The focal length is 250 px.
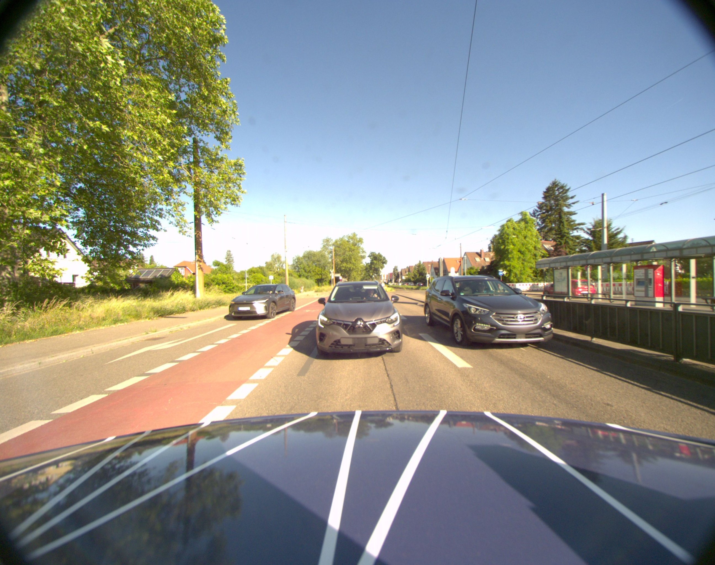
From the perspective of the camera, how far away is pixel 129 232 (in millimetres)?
12404

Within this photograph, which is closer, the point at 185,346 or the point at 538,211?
the point at 185,346

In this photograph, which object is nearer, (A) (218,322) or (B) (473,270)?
(A) (218,322)

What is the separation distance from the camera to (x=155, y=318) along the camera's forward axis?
10826 millimetres

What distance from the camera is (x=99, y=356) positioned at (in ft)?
21.0

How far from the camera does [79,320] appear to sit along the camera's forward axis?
8628 millimetres

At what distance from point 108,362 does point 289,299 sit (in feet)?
26.7

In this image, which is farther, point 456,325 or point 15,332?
point 15,332

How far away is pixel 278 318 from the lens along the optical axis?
12297 millimetres

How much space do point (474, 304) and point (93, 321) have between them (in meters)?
12.4

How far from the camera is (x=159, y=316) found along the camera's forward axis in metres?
11.3

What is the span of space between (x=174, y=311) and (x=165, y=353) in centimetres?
657

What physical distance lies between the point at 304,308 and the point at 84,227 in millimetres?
13036

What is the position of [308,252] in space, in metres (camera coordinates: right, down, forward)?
(-13.20, -8.65, 65.48)

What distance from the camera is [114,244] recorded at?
12927 millimetres

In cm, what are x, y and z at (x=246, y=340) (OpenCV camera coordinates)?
(-350, 170, 782)

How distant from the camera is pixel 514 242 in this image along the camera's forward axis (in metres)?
39.9

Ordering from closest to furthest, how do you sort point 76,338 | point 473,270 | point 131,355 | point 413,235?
point 131,355
point 76,338
point 413,235
point 473,270

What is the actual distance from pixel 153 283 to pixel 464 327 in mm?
38220

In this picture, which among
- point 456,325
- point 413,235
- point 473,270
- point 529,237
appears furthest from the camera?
point 473,270

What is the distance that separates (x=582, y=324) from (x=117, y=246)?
1931 cm

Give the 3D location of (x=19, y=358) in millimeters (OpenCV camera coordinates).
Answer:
(-7933, 1703, 5861)

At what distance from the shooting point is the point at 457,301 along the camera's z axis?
641 cm
